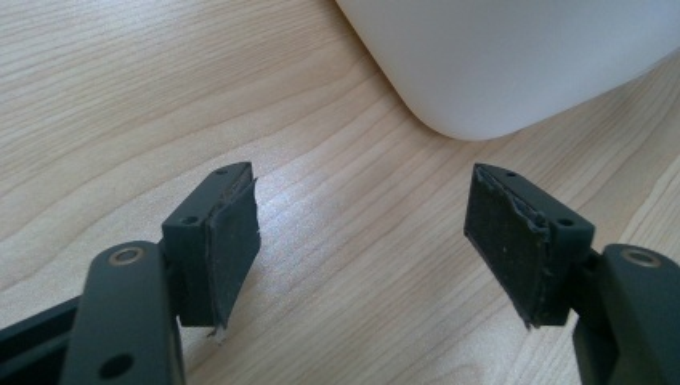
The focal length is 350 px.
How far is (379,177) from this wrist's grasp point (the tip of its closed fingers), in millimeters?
36

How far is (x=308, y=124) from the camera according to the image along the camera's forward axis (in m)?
0.14

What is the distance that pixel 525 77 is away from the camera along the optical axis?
121 millimetres

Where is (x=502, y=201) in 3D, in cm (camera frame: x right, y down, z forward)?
(4.1, 0.2, 8.8)

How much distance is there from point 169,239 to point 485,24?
0.11m

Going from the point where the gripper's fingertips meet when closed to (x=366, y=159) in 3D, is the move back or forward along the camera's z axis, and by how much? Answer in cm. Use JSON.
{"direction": "forward", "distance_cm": 3.6}

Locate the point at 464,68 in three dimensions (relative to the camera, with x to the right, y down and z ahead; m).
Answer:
(0.045, -0.045, 0.126)

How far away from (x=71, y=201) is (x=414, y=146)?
0.420 feet

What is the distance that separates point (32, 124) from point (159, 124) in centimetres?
3.9

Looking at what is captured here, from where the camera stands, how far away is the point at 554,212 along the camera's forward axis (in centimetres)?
7.5

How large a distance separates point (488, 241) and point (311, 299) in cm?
5.9

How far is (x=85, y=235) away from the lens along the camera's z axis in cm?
10.9

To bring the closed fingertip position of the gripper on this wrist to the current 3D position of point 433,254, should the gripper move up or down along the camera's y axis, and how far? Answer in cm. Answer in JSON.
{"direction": "down", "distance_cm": 2.8}

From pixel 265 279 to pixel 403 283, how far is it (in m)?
0.05

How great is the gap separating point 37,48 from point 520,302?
180 mm

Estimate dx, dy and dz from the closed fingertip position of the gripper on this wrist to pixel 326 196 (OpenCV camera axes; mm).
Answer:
(-10, 6, 25)

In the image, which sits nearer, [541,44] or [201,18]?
[541,44]

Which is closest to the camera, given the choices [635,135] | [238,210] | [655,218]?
[238,210]

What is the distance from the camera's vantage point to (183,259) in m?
0.07

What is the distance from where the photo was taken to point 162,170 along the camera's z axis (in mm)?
122

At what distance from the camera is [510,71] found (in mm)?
119

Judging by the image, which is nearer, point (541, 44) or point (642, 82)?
point (541, 44)

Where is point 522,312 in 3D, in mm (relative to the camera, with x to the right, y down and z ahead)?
(43, 28, 82)

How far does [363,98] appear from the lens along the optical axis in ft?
0.51

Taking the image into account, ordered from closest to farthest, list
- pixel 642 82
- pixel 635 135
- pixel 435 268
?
pixel 435 268 < pixel 635 135 < pixel 642 82

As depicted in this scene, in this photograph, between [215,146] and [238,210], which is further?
[215,146]

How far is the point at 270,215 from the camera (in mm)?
125
